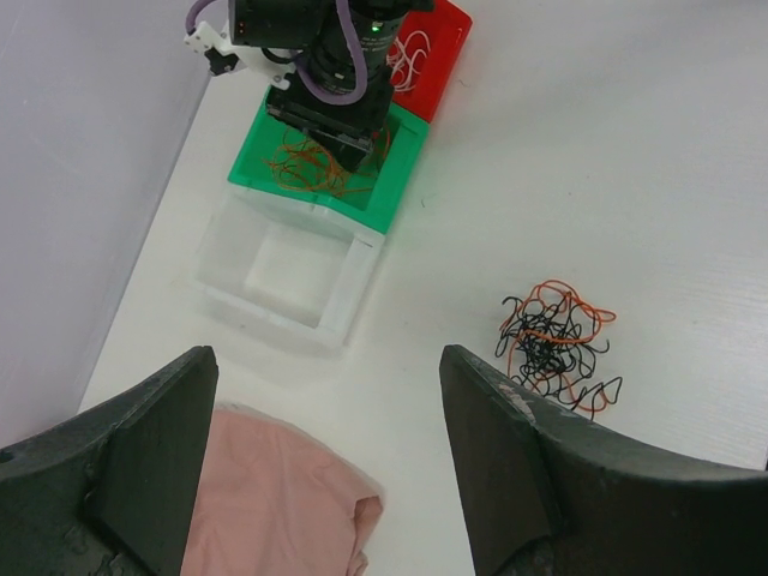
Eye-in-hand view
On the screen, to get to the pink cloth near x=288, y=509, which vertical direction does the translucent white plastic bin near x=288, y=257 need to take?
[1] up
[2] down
[2] down
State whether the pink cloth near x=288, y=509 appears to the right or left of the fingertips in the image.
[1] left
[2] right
[1] left
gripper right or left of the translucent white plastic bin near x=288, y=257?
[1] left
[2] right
[2] right
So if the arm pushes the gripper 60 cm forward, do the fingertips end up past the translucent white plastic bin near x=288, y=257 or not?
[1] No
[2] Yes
[2] Yes
